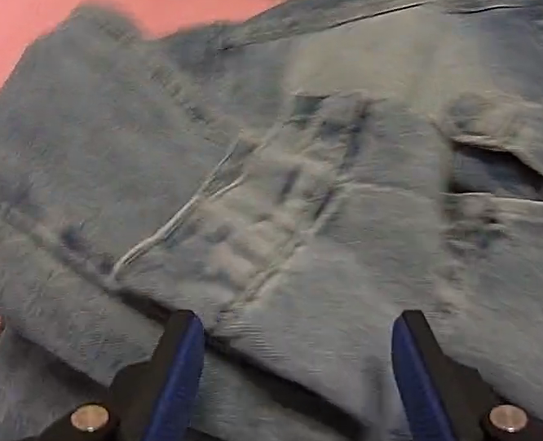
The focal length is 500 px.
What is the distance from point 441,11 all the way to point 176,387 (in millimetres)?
280

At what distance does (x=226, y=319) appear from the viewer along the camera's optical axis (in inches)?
6.62

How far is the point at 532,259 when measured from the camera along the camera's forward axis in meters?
0.207

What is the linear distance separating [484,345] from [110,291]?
15.2 cm

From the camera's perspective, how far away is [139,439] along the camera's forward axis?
7.5 centimetres

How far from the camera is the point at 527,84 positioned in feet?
0.815

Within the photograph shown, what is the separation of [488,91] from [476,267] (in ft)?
0.339

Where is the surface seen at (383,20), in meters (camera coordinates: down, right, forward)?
(-0.123, 0.069, 0.286)

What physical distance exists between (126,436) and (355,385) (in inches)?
4.01

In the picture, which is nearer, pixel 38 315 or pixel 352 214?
pixel 38 315

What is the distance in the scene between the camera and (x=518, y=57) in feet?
0.846

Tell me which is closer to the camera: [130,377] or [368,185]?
[130,377]

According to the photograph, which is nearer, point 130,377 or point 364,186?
point 130,377

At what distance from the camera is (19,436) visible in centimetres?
20.3

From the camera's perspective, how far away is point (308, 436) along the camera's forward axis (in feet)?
0.546

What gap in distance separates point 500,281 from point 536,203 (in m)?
0.041

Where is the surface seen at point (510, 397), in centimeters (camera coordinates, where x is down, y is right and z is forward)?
(7.6, 9.9, 18.4)

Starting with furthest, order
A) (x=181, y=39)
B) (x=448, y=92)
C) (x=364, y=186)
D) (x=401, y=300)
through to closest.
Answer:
(x=181, y=39) → (x=448, y=92) → (x=364, y=186) → (x=401, y=300)

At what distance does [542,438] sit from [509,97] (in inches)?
8.56

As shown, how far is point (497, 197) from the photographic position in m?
0.216

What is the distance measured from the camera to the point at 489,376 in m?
0.188

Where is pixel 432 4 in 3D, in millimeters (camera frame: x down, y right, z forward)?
(-137, 102, 286)

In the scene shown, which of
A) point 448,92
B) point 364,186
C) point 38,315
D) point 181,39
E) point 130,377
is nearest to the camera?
point 130,377
